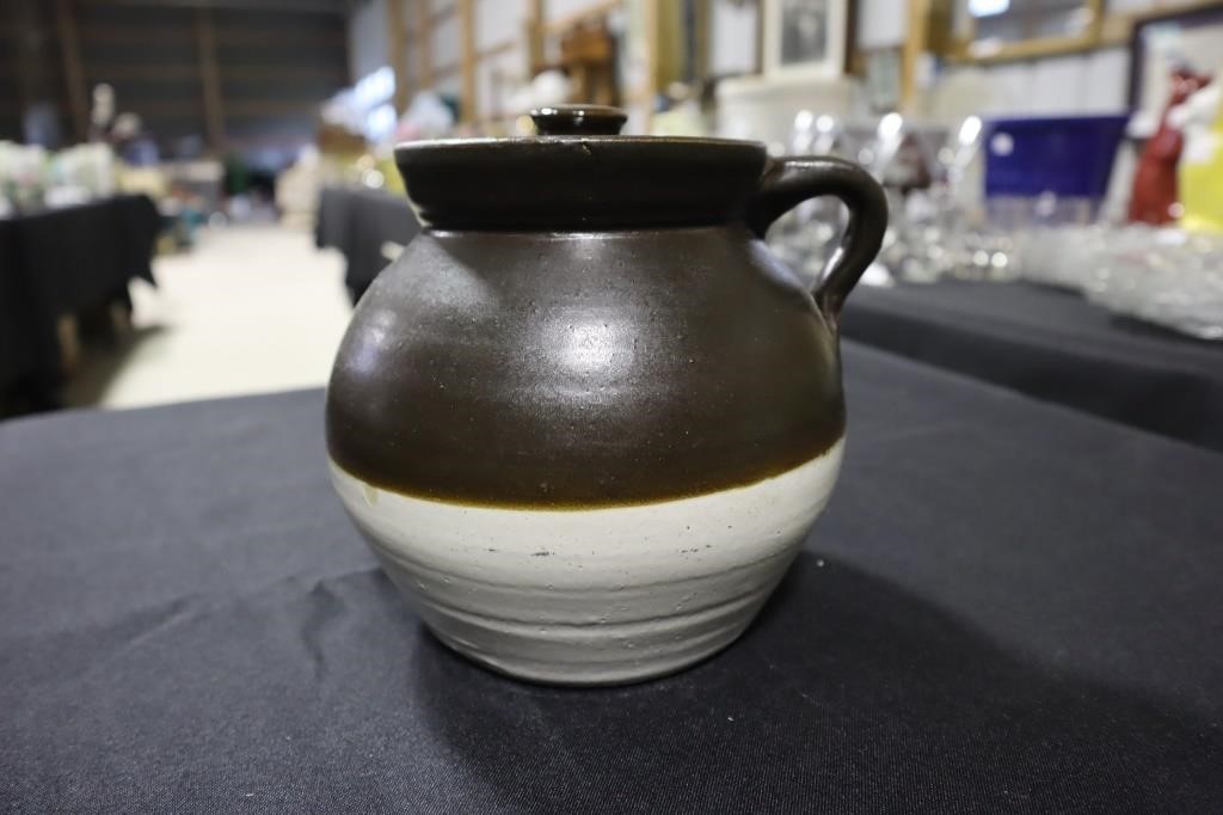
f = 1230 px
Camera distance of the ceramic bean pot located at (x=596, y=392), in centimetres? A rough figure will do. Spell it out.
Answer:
forty centimetres
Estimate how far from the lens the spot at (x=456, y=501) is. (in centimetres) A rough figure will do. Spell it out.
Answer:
forty-one centimetres
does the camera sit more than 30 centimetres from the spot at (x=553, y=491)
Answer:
yes
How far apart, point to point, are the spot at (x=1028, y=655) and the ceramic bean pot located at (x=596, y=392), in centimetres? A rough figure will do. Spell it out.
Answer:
twenty centimetres
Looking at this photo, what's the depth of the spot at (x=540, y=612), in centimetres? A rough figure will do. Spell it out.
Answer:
forty-two centimetres
